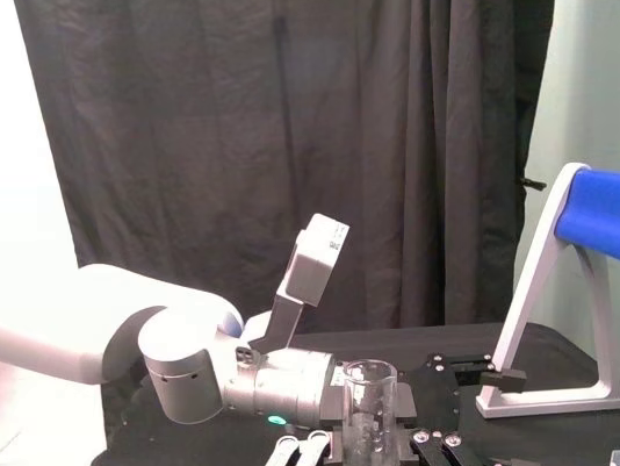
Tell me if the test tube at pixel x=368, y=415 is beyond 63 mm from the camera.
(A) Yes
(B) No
(A)
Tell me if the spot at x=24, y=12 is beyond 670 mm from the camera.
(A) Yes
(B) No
(A)
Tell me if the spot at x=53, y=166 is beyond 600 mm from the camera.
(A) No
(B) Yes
(B)
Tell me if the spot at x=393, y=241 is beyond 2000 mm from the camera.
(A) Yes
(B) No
(B)
